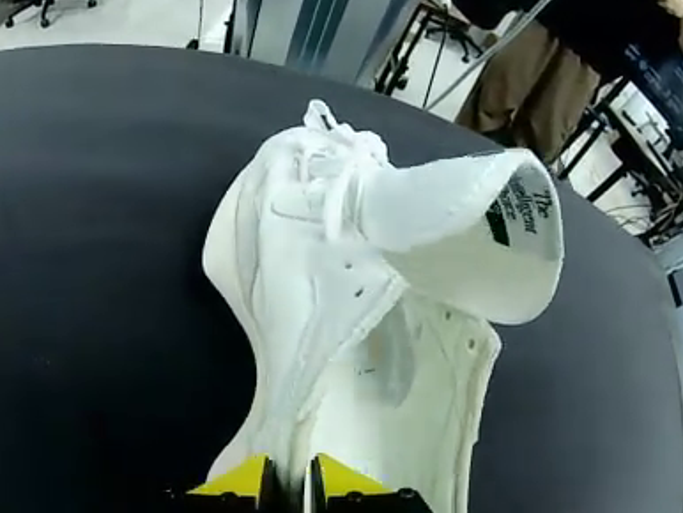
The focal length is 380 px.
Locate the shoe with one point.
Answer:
[351,305]

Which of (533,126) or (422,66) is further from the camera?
(422,66)

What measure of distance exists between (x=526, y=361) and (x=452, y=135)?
0.274 metres

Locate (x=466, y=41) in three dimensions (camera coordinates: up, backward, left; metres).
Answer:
(2.118, -3.071, -1.255)

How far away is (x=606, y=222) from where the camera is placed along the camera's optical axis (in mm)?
517

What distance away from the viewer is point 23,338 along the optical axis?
0.161 meters

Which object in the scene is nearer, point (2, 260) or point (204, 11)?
point (2, 260)

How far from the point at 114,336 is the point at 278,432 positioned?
0.441ft

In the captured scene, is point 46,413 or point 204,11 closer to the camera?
point 46,413

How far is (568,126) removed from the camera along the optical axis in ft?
3.894

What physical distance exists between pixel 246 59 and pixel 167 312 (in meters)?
0.314

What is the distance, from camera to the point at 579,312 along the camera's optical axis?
35.4cm

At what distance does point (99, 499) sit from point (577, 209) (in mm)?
629

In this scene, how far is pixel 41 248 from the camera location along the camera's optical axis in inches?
7.62

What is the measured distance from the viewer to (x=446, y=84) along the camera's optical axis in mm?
2343

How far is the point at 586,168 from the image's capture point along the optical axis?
263.5 cm

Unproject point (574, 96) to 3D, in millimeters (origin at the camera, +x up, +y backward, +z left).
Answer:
(614, -1087, -860)

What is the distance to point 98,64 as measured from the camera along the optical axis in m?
0.310
